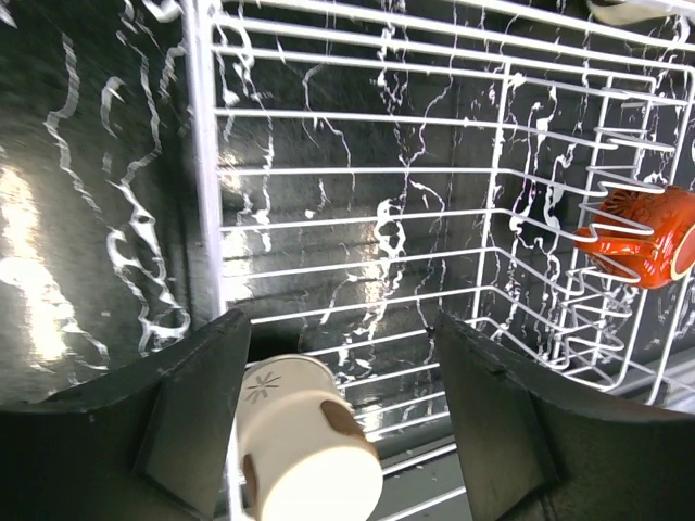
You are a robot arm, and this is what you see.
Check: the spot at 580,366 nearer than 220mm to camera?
no
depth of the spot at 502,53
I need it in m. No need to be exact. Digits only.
0.31
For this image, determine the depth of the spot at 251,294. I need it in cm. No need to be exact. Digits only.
27
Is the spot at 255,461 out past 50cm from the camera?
no
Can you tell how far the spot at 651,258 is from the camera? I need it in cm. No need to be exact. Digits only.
30
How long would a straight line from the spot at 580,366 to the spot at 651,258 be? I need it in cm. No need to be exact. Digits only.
20
